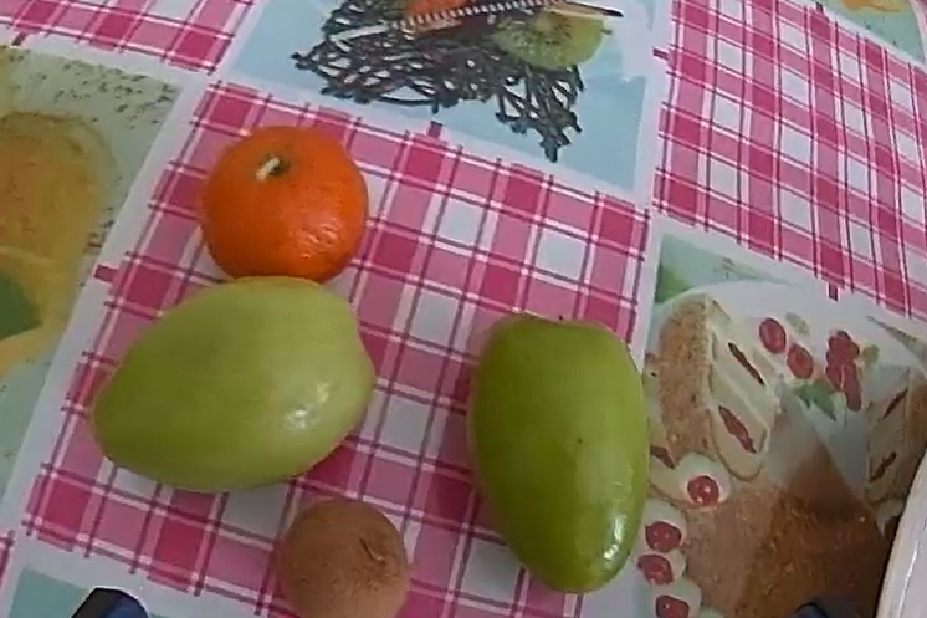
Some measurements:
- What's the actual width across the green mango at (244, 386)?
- 3.7 centimeters
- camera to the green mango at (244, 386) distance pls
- 12.9 centimeters
